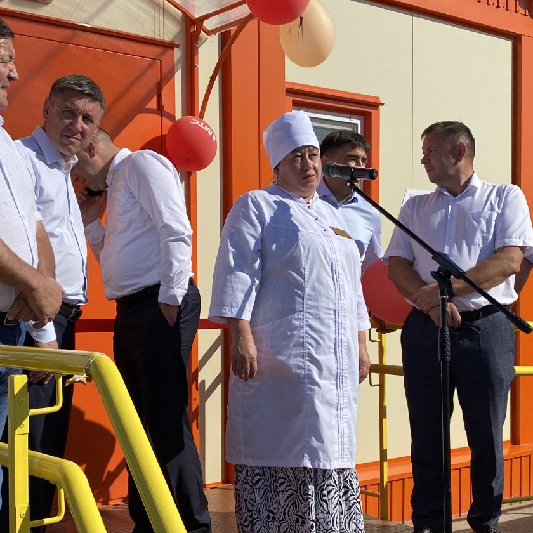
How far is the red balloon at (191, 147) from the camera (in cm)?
499.6
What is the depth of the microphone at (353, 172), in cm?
296.1
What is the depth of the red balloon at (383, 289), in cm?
500.4
